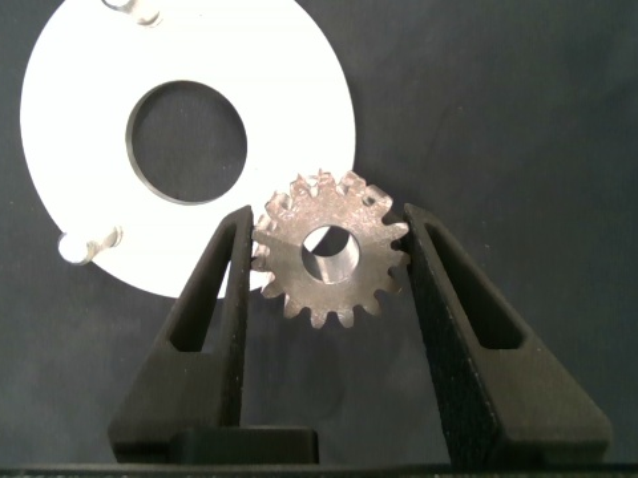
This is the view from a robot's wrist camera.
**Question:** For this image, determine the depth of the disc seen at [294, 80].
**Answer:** 17.2 centimetres.

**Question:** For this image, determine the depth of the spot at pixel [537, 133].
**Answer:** 18.6 centimetres.

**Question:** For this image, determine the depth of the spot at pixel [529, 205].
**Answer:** 19.4 centimetres.

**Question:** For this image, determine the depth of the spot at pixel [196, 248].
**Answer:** 18.9 centimetres.

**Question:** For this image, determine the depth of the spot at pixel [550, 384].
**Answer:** 7.2 centimetres.

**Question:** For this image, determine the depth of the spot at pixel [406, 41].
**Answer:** 17.4 centimetres.

